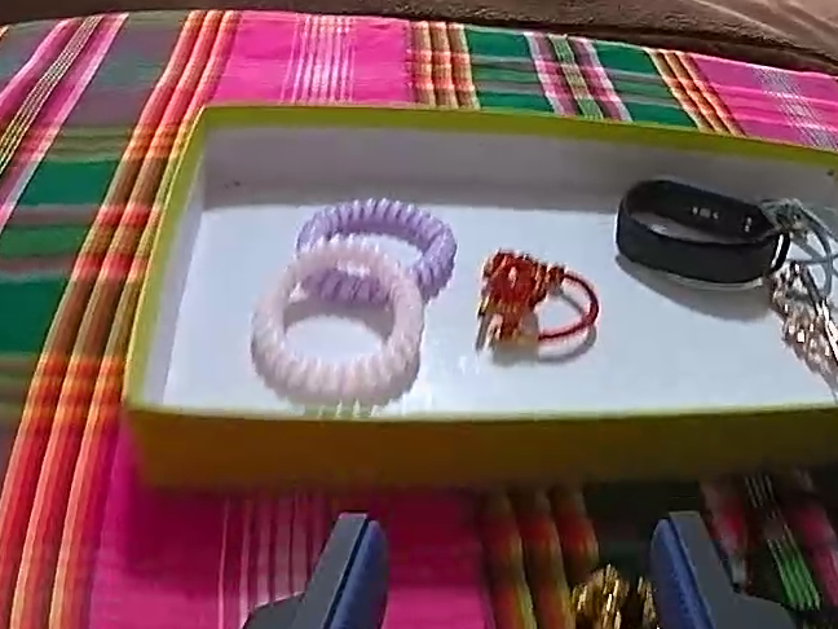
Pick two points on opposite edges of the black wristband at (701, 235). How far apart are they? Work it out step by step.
Actual size: about 6.7 cm
Edges: (619, 211), (781, 259)
Size in the image = sqrt((781 - 619)^2 + (259 - 211)^2) = 169 px
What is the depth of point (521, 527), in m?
0.205
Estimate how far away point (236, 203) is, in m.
0.281
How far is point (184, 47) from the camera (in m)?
0.369
